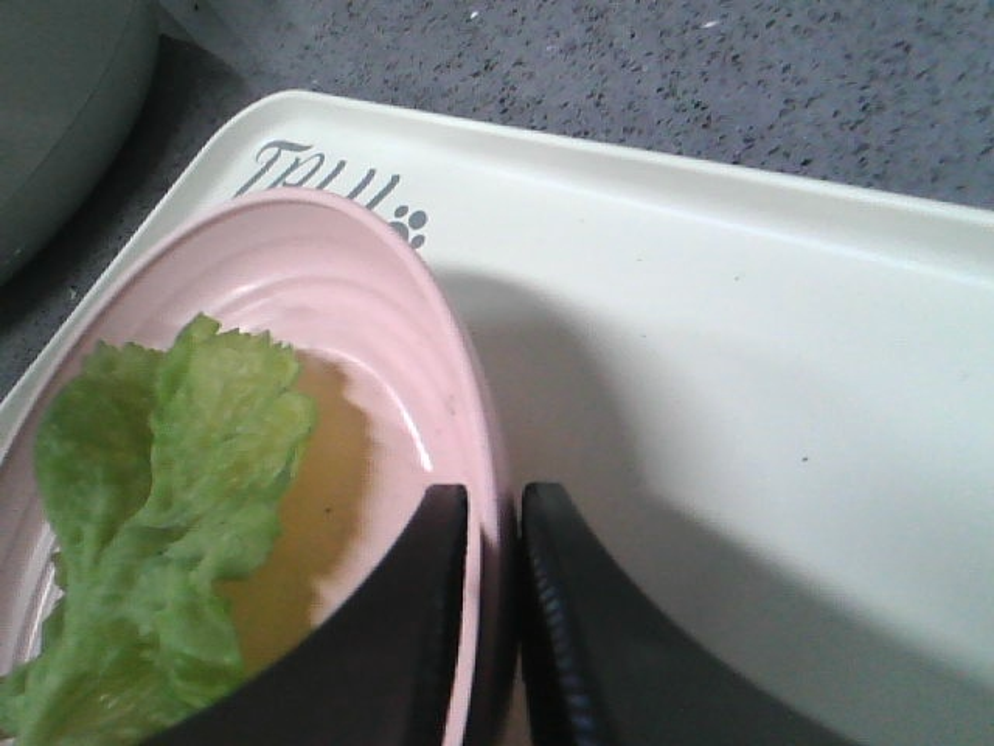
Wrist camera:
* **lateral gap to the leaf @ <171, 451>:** Left by 7.6 centimetres
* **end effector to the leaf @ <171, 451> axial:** 6.2 centimetres
